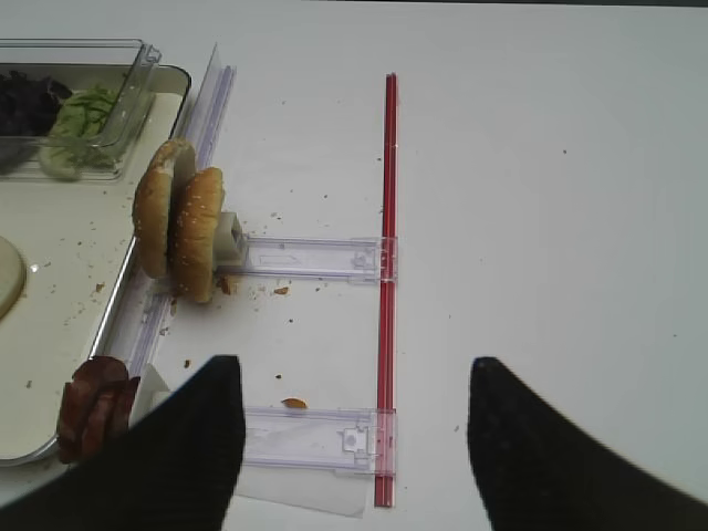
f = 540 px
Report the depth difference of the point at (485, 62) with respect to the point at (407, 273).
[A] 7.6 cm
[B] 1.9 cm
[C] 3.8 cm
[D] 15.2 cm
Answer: [D]
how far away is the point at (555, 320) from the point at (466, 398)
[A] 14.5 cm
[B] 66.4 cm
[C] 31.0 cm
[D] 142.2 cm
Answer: [C]
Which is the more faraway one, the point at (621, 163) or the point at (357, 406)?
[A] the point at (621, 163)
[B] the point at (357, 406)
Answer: [A]
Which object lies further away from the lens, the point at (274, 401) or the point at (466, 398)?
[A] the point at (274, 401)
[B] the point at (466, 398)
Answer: [A]
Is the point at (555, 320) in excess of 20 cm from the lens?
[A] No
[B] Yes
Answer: [B]
